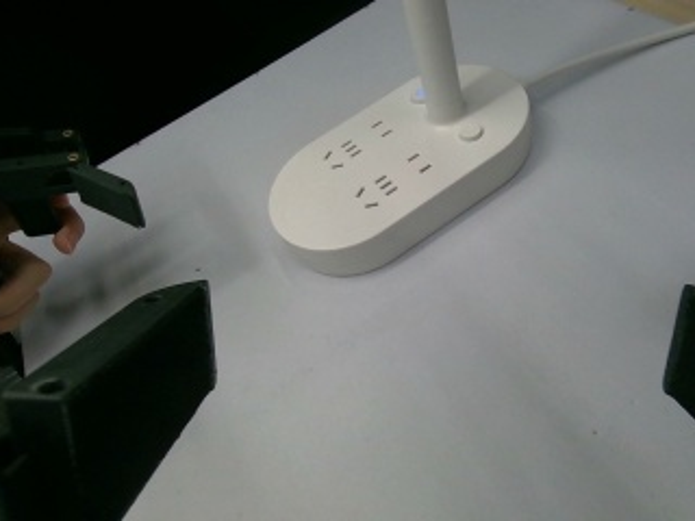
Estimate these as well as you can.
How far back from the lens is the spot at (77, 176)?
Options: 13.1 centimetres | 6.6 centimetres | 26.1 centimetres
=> 26.1 centimetres
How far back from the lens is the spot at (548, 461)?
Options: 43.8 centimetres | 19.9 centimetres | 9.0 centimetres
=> 19.9 centimetres
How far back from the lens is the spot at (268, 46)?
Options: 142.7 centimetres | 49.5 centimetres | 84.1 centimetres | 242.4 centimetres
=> 49.5 centimetres
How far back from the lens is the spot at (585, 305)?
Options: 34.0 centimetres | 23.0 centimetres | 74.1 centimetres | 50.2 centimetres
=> 23.0 centimetres
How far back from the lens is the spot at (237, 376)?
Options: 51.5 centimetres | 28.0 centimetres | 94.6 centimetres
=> 28.0 centimetres
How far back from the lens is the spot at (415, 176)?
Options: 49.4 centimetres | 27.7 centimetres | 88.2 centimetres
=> 27.7 centimetres
